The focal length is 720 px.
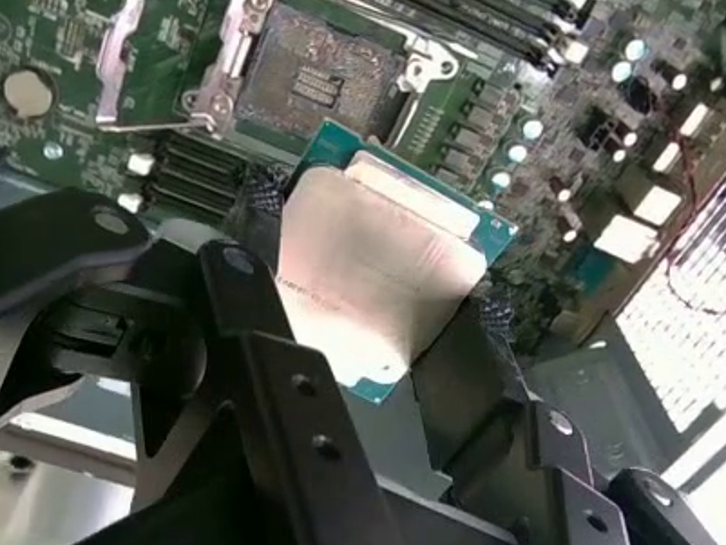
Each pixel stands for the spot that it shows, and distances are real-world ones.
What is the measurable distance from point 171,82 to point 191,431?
24.4 cm

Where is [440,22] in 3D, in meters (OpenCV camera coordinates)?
(0.031, -0.101, 0.300)

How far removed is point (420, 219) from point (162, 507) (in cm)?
8.8

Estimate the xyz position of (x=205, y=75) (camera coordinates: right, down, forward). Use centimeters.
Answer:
(-6.6, -8.2, 30.1)

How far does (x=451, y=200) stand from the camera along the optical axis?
0.483ft

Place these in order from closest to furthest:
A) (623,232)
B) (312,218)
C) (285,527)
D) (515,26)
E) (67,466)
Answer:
(285,527) → (312,218) → (67,466) → (515,26) → (623,232)

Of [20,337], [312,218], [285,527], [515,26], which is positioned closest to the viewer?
[285,527]

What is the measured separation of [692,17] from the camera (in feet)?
1.004

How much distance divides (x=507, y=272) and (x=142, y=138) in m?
0.185

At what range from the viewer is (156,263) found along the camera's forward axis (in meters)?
0.109

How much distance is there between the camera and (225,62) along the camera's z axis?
297 millimetres

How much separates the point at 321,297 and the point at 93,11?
8.14 inches

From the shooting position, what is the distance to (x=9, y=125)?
313 mm

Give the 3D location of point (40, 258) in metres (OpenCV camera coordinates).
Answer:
(-0.040, -0.002, 0.087)

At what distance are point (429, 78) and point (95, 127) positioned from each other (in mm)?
148

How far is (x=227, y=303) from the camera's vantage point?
98 mm

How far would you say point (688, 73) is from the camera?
315 mm

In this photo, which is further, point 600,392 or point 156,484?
point 600,392

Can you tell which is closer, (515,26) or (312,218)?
(312,218)

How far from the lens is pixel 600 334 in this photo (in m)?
0.342

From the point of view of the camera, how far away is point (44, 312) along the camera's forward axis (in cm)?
9.6

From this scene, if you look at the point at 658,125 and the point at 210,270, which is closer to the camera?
the point at 210,270

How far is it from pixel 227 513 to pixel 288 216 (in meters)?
0.079
